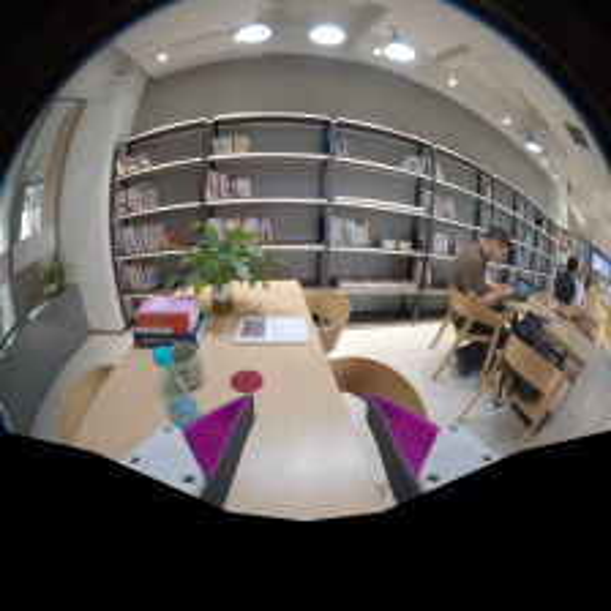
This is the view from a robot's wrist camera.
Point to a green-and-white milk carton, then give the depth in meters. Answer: Not visible.
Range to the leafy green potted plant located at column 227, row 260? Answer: ~0.78 m.
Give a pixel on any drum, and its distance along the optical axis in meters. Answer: Not visible.
